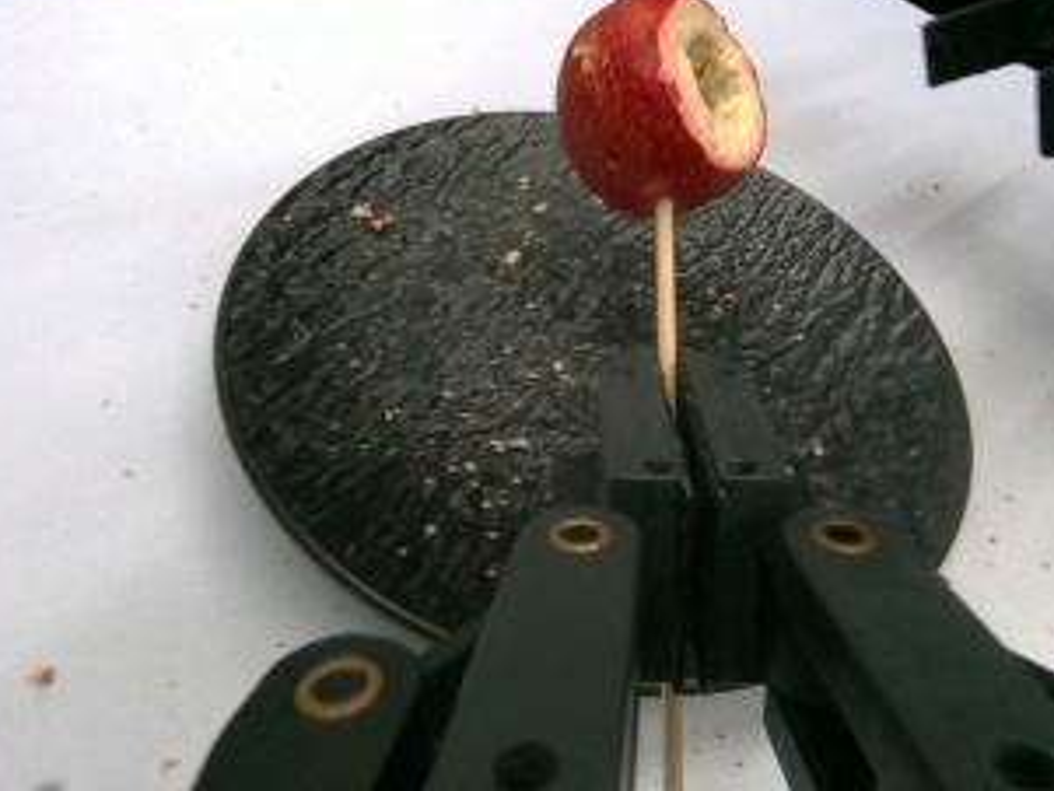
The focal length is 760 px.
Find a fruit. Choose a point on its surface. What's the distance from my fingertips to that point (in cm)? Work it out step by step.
Where the fingertips would meet: at (657, 414), depth ≈ 11.2 cm
Fruit: at (663, 127), depth ≈ 9.4 cm
Ahead = object depth − fingertip depth = 9.4 − 11.2 = -1.8 cm
Right of the fingertips ≈ -0.1 cm
Down from the fingertips ≈ -3.7 cm
Total distance = √(ahead² + right² + down²) = √((-1.8)² + (-0.1)² + (-3.7)²) = 4.1 cm
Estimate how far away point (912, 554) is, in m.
0.07
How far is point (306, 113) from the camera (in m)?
0.29
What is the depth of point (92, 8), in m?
0.31
